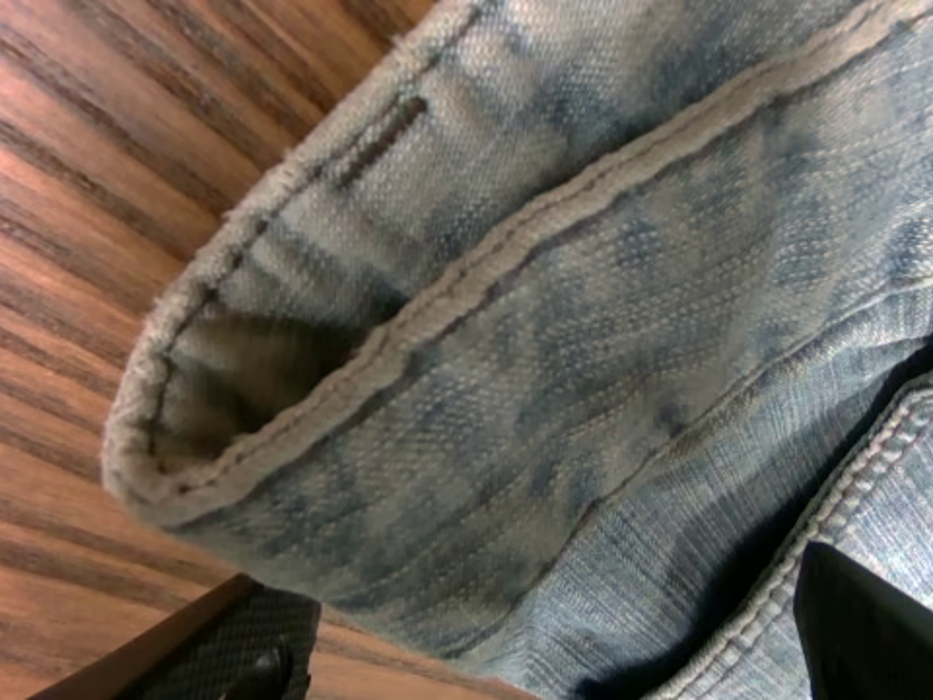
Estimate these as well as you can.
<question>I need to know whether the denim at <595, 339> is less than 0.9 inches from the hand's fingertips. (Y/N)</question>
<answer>N</answer>
